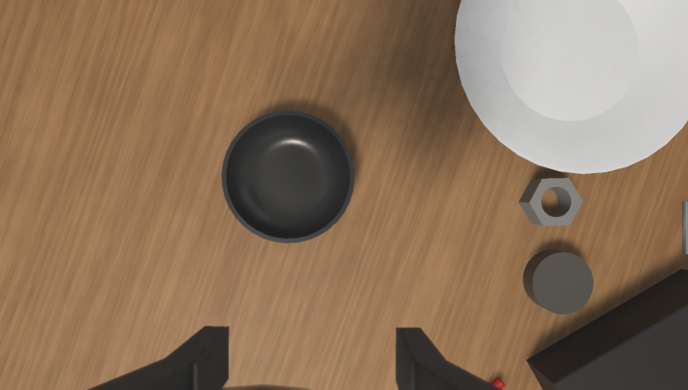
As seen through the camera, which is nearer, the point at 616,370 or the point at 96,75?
the point at 616,370

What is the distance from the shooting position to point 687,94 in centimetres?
28.8

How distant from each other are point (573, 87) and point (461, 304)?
0.174 metres

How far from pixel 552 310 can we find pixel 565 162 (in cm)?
10.2

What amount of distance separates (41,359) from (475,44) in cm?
37.0

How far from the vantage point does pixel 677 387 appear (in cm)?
26.8

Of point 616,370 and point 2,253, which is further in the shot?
point 2,253

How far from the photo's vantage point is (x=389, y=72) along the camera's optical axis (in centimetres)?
30.1

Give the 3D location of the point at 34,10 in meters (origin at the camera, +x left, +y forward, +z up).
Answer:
(0.215, 0.293, 0.128)

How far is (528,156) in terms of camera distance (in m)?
0.282

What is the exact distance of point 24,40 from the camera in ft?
0.962

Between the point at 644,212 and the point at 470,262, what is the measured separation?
132 mm

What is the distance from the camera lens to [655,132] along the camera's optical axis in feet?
0.944

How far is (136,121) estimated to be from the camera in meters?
0.296

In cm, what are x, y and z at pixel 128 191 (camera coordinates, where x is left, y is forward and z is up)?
(15.1, 29.6, 0.3)

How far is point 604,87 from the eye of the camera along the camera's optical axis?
301 millimetres
